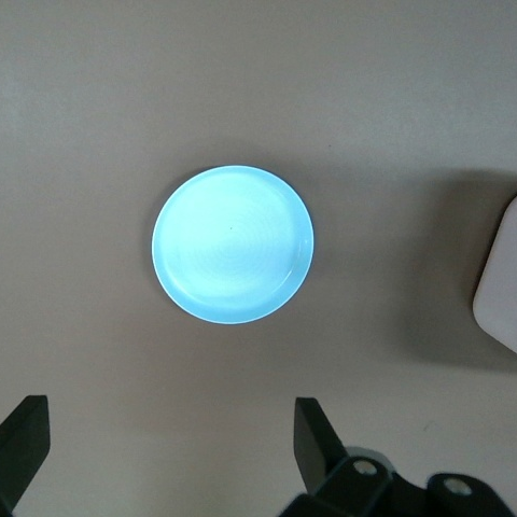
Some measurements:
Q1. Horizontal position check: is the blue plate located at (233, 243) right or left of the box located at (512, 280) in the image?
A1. left

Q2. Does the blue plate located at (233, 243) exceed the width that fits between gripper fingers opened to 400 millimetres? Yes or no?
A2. No.

